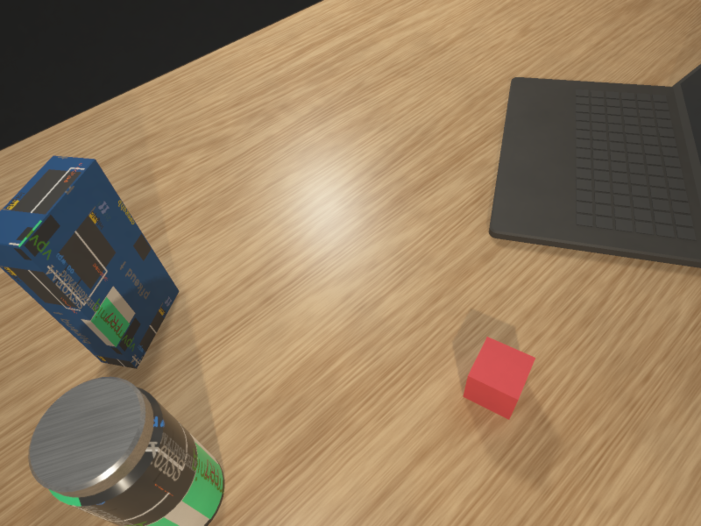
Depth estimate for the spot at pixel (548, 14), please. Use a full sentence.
The estimated depth of the spot at pixel (548, 14) from the camera is 32 inches.
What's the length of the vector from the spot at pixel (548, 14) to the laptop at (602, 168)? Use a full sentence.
Between the spot at pixel (548, 14) and the laptop at (602, 168), the distance is 17 inches.
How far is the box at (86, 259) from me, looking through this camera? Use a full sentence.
The z-distance from the camera to the box at (86, 259) is 15 inches.
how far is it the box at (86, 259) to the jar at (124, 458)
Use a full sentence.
Measured in 3D, the distance from the box at (86, 259) to the jar at (124, 458) is 7 inches.
